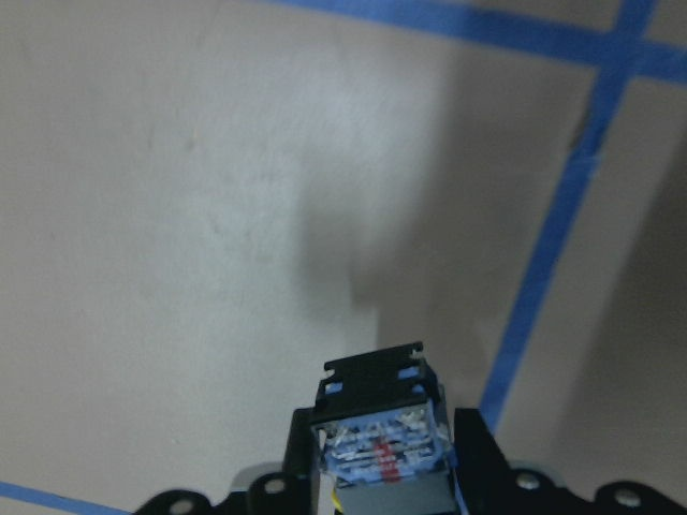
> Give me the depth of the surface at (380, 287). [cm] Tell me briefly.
Seen from the camera, the surface at (380, 287) lies at a depth of 18.9 centimeters.
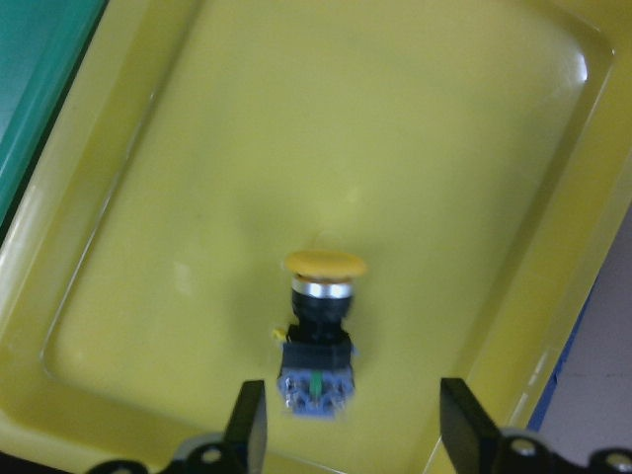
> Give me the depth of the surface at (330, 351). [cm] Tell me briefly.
Seen from the camera, the surface at (330, 351) lies at a depth of 21.5 centimeters.
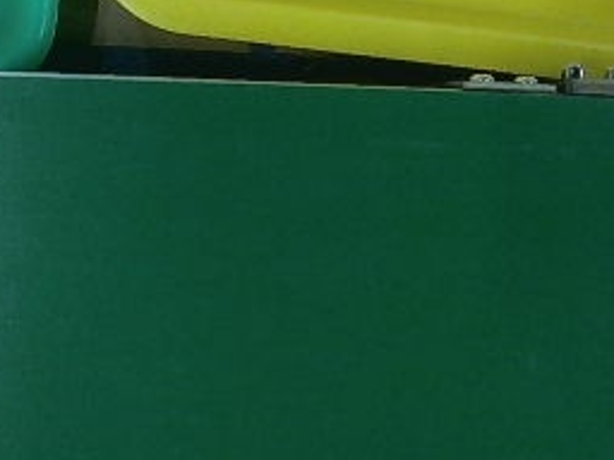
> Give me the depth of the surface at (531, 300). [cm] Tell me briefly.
Seen from the camera, the surface at (531, 300) lies at a depth of 36.1 centimeters.
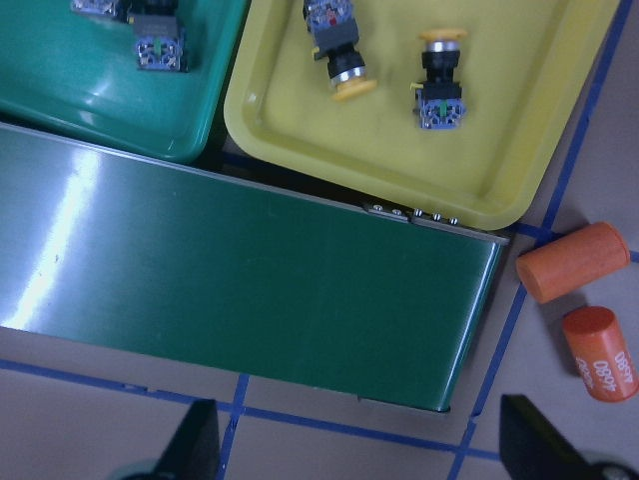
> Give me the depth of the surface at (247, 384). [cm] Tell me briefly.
Seen from the camera, the surface at (247, 384) lies at a depth of 45.0 centimeters.
